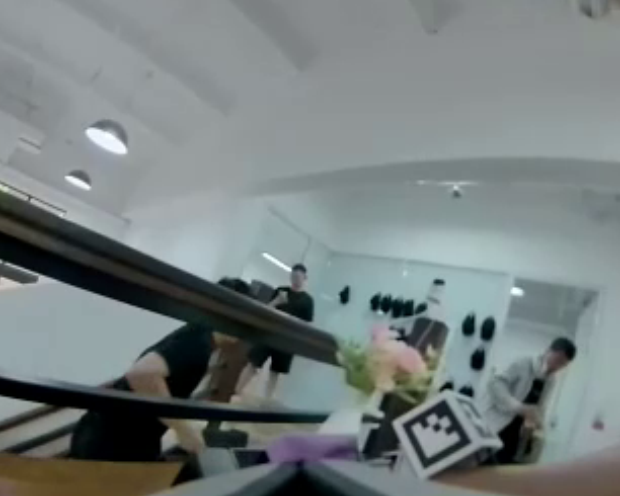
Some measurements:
[request] Tell me if the spot at (282,175) is beyond 1.2 meters from the camera. Write 1 for yes and 0 for no.
[reply] 1
[request] Tell me if the spot at (17,426) is beyond 0.49 meters from the camera. Write 1 for yes and 0 for no.
[reply] 1
[request] Tell me if the spot at (523,213) is beyond 5 meters from the camera. Write 1 for yes and 0 for no.
[reply] 0
[request] Tell me if the spot at (61,312) is beyond 1 meter from the camera. Write 1 for yes and 0 for no.
[reply] 1
